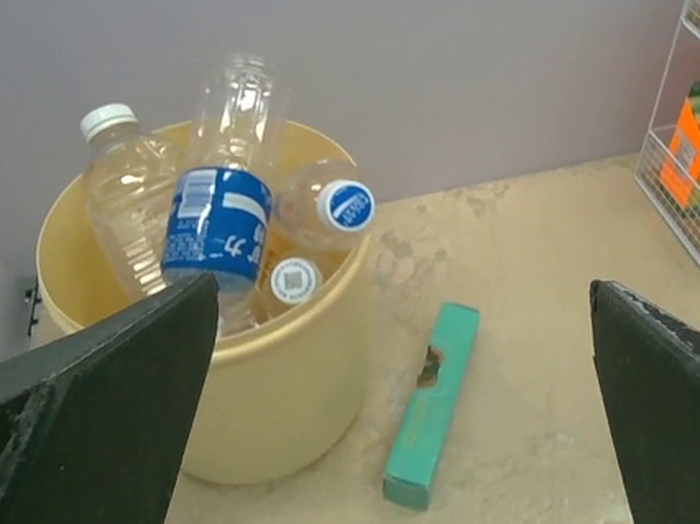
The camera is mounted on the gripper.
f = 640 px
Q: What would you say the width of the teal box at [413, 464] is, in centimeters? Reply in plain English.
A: The teal box at [413, 464] is approximately 4.1 centimeters in width.
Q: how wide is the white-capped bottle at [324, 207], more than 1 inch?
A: Yes.
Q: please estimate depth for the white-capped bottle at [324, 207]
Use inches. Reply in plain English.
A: The camera is separated from the white-capped bottle at [324, 207] by 14.5 inches.
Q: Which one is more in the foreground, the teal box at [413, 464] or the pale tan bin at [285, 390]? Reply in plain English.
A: Between the teal box at [413, 464] and the pale tan bin at [285, 390], the one more in the foreground is the pale tan bin.
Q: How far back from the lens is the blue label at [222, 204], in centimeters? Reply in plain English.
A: Relative to the camera, the blue label at [222, 204] sits at a depth of 40.6 centimeters.
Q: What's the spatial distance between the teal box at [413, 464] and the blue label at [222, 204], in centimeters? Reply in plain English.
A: A straight line from the teal box at [413, 464] to the blue label at [222, 204] would be 28.1 centimeters long.
